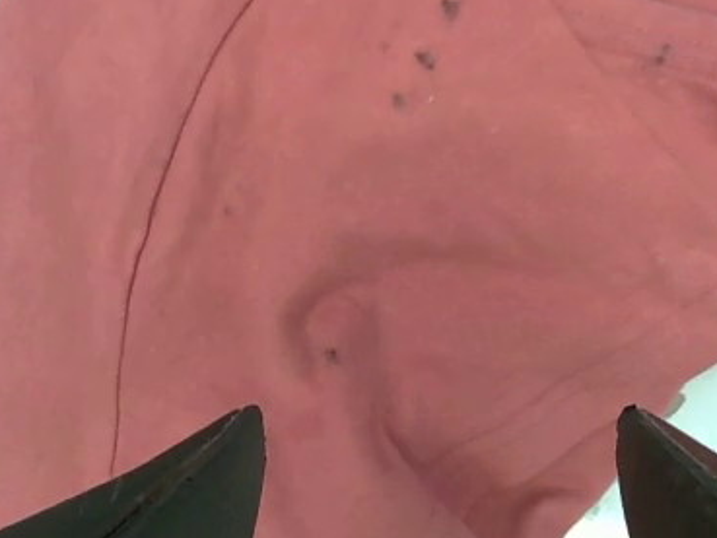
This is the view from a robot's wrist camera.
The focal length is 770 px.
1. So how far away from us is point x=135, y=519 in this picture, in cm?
Around 9.1 centimeters.
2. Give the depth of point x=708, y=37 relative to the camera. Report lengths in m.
Around 0.225 meters.
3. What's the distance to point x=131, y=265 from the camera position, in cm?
Depth: 24.6 centimeters.
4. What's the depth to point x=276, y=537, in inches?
About 9.7 inches from the camera.
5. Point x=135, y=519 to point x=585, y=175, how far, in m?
About 0.179 meters.
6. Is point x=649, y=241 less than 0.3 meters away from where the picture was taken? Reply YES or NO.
YES
